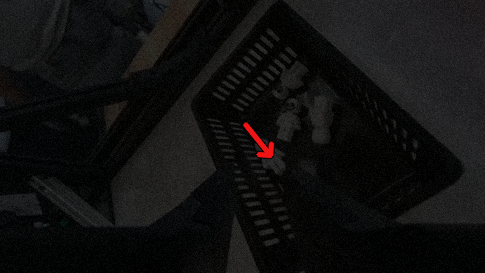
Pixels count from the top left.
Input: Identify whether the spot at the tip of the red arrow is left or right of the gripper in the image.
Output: right
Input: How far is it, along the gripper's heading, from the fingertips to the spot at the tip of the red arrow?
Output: 0.09 metres
